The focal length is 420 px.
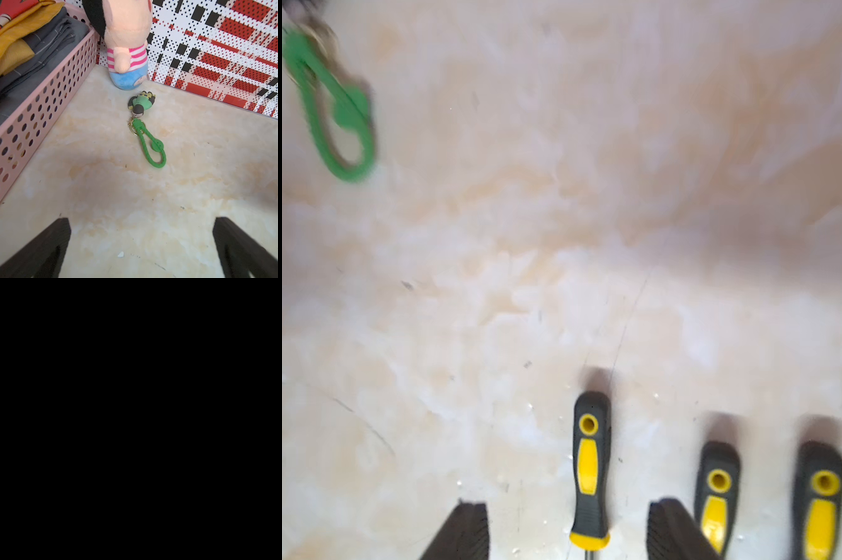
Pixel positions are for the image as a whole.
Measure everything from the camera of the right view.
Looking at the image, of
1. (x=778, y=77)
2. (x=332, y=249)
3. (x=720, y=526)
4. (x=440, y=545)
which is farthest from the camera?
(x=332, y=249)

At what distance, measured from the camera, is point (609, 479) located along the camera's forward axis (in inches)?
7.35

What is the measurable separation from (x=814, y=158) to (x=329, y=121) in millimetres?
251

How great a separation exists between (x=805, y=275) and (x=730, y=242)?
0.03 m

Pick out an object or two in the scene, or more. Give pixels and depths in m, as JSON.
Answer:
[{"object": "file", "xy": [590, 480], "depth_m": 0.176}]

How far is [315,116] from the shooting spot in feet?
0.79

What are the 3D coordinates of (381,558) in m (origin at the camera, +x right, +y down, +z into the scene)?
(-0.095, 0.137, 0.218)

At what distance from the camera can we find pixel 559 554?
190mm

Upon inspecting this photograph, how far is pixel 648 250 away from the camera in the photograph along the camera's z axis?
0.19 meters

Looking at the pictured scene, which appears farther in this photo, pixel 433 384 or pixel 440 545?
pixel 433 384

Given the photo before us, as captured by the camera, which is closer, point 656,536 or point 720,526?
point 656,536

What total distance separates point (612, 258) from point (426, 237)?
10.0cm

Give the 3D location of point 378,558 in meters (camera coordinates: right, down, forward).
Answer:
(-0.097, 0.137, 0.218)

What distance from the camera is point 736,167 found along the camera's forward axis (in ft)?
0.60

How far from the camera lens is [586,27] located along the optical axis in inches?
8.17

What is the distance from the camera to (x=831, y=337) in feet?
0.55

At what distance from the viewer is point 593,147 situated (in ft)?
0.66
